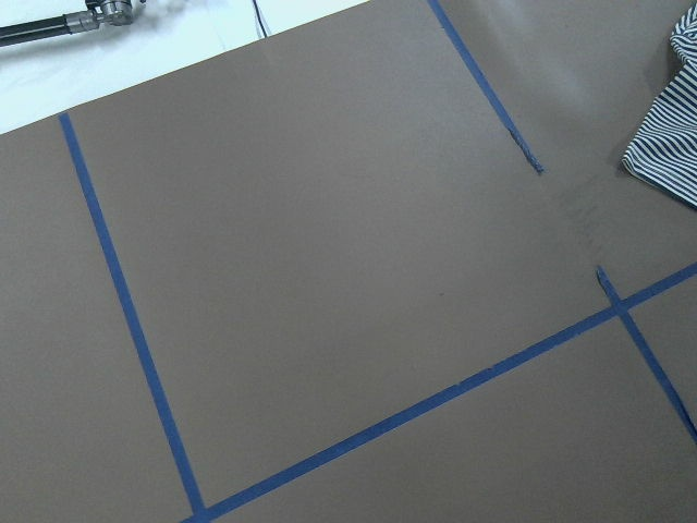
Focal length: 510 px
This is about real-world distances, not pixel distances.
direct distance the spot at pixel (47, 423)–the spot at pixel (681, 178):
62.5 cm
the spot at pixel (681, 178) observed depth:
50.1 cm
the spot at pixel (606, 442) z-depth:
43.0 cm
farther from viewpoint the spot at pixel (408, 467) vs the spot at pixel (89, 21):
The spot at pixel (89, 21)
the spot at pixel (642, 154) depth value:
50.7 cm
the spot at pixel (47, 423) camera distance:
41.9 cm
